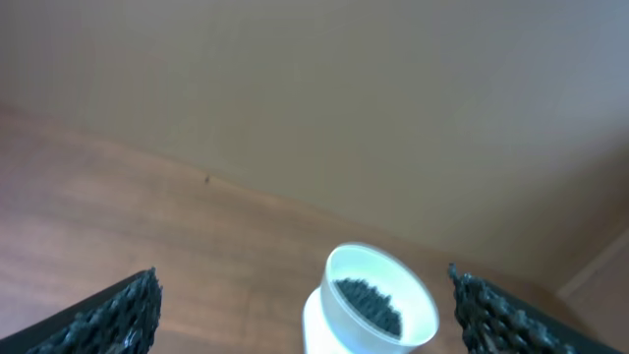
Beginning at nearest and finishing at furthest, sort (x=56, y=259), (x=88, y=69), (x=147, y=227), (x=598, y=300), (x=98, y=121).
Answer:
(x=56, y=259), (x=147, y=227), (x=88, y=69), (x=98, y=121), (x=598, y=300)

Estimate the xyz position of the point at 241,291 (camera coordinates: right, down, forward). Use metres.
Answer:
(-0.108, 0.165, 0.462)

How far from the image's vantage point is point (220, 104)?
629mm

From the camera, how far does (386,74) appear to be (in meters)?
0.629

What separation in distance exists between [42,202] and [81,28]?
1.024 ft

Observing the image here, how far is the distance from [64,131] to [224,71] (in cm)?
32.5

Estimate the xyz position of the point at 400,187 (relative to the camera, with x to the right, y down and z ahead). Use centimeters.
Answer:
(20.0, 2.2, 75.3)

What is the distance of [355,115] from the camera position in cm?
66.3

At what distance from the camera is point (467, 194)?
779 millimetres

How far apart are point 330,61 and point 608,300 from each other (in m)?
0.980

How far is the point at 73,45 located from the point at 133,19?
120 mm

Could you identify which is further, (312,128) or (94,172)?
(312,128)

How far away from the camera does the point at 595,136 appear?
73.5cm

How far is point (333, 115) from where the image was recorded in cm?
65.9

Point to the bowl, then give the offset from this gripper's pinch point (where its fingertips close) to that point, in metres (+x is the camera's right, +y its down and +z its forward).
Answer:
(377, 313), offset (0.091, 0.161, 0.362)

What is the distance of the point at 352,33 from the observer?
59.0 cm

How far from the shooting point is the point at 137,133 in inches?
25.20

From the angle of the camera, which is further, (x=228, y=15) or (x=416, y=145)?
(x=416, y=145)
